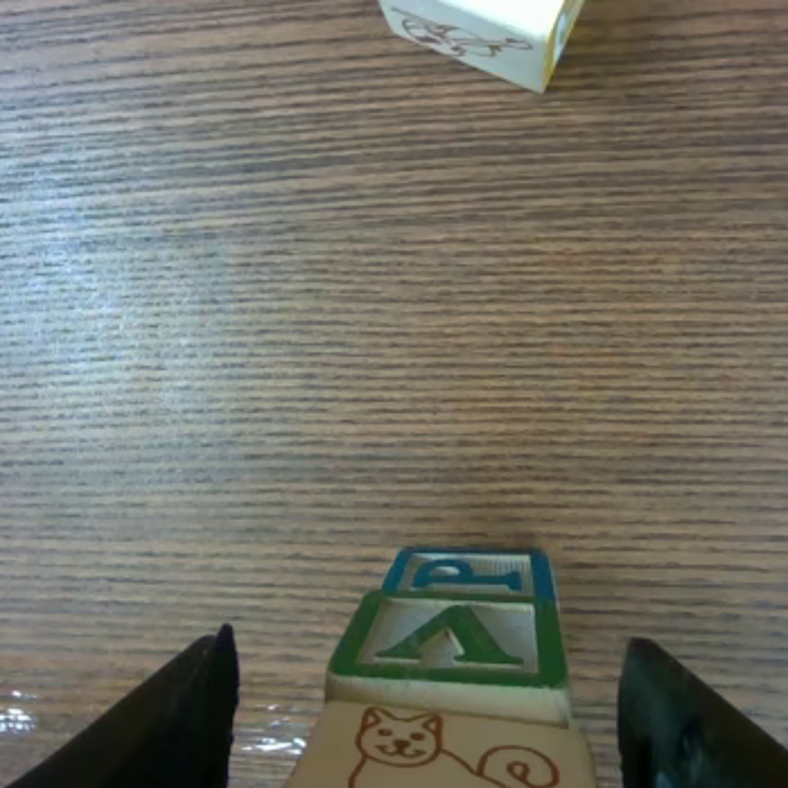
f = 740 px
Input: Compute the x-y correction (tool frame, no approach) needed to point the gripper at the cream cube seen at (506, 34). (in centimetres)
Output: Right: 1.2 cm; up: 7.6 cm
Input: tcp to the cream cube seen at (506, 34) along the approach axis, how far
(in centimetres)
Output: 5.3 cm
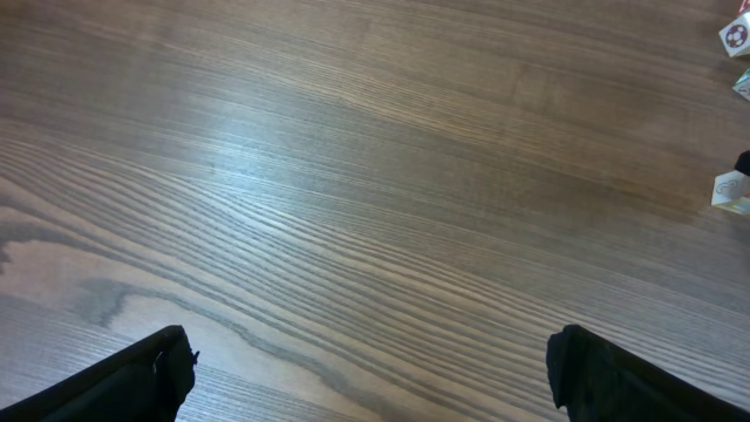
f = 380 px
Input: tcp to the cube seen at (730, 199) along the approach axis, how far
(in centimetres)
Output: 24.4 cm
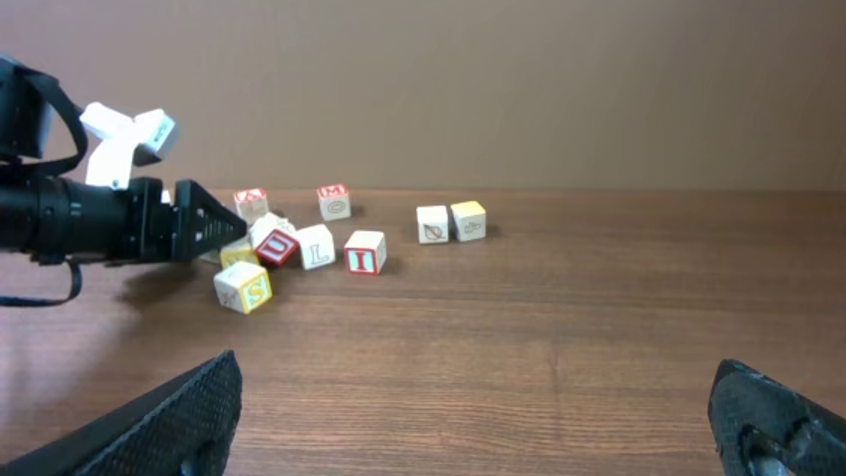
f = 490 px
Input: tcp to the lettered cube seen at (242, 283) along the approach axis, how far
(in centimetres)
Output: 25.7 cm
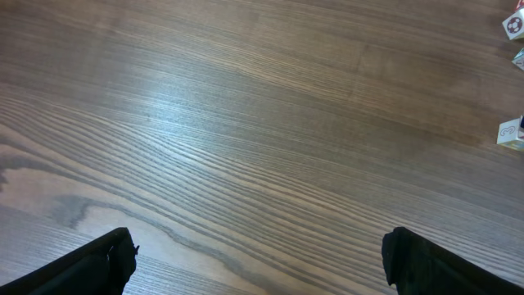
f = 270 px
Input: tcp to the cube seen at (510, 139) along the approach axis, how far
(in centimetres)
Output: 24.0 cm
